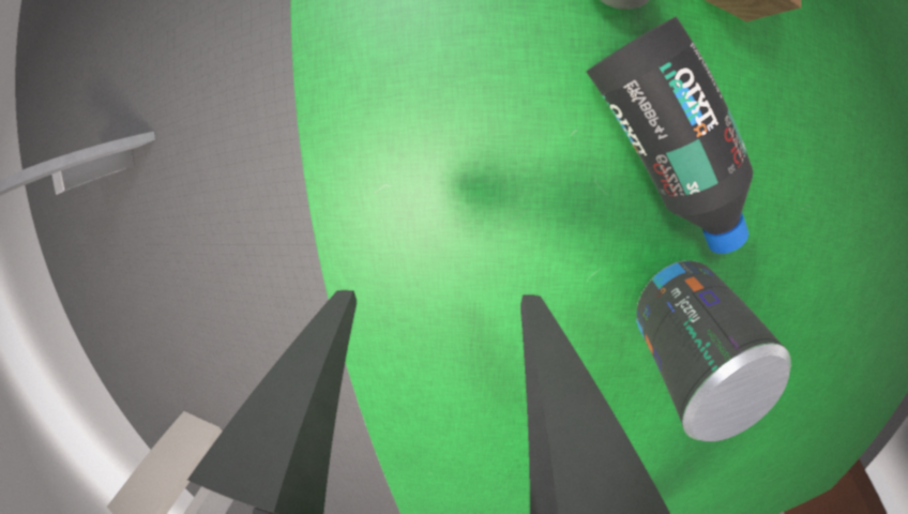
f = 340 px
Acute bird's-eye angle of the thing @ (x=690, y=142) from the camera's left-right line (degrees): 51°
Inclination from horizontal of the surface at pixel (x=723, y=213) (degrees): 38°
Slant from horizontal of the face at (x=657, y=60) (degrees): 11°
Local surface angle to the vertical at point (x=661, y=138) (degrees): 43°
